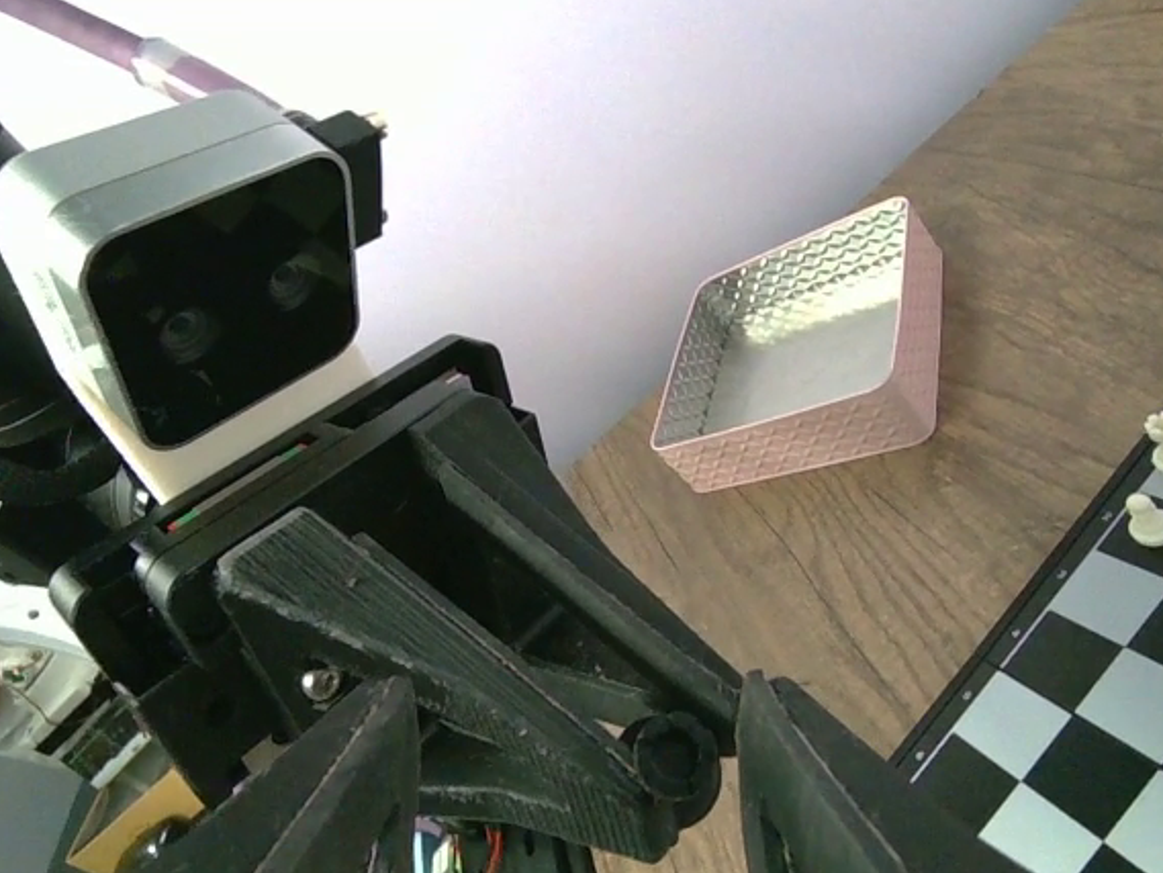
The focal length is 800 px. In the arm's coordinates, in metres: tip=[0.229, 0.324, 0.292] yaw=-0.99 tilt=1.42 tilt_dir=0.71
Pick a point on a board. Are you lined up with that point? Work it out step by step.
Board: pixel (1074, 741)
Spot straight below the gripper: (680, 796)
Error right in the picture ≈ 0.026 m
Error up in the picture ≈ 0.113 m
Picture right, in the arm's axes = (cos(yaw), sin(yaw)) = (cos(-0.99), sin(-0.99)) = (0.549, -0.836)
Picture up, in the arm's axes = (-sin(yaw), cos(yaw)) = (0.836, 0.549)
Move = error right × picture right + error up × picture up = 0.026 × (0.549, -0.836) + 0.113 × (0.836, 0.549) = (0.109, 0.040) m
Goal = tip + move = (0.229, 0.324) + (0.109, 0.040) = (0.338, 0.364) m
Length of the move = √(0.109² + 0.040²) = 0.116 m
Lined up (within 0.02 m)? 0.116 ≥ 0.02, so no
